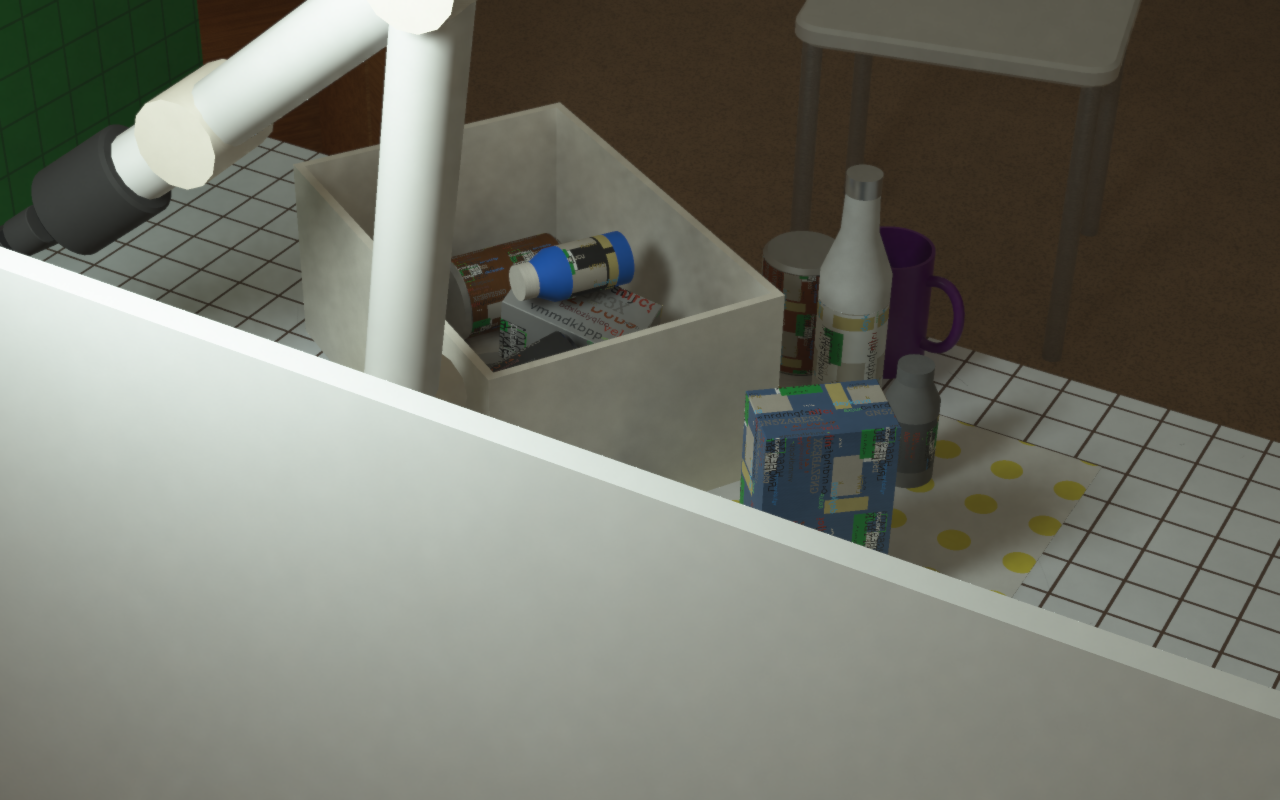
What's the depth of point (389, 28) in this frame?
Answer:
1.41 m.
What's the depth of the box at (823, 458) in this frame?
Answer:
1.60 m.
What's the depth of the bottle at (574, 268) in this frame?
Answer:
1.81 m.
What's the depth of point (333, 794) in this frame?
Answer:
1.48 m.
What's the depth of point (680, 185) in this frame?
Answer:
3.56 m.
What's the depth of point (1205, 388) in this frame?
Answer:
3.10 m.
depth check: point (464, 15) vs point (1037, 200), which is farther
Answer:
Point (1037, 200).
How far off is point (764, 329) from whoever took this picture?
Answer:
1.75 m.
